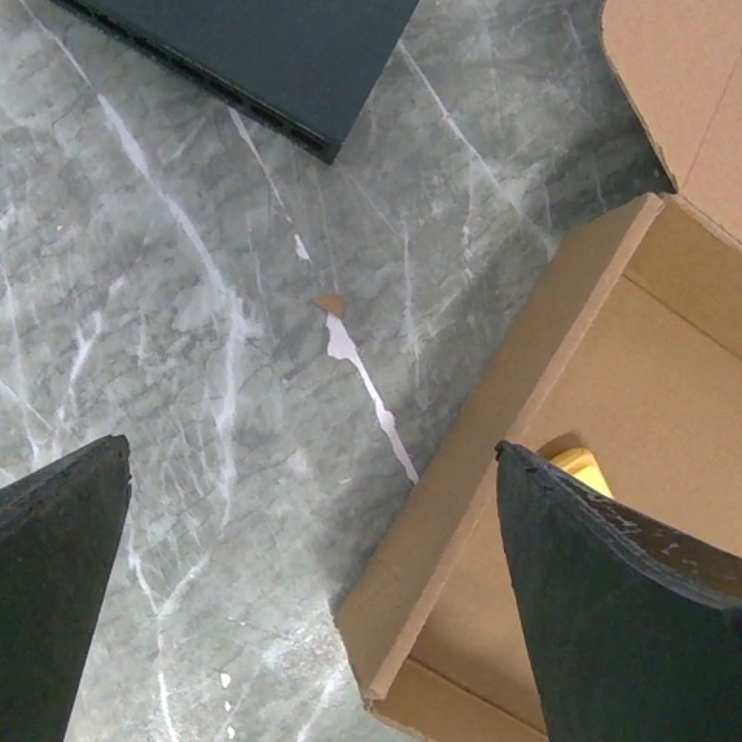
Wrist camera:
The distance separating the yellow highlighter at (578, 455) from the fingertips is 149 mm.
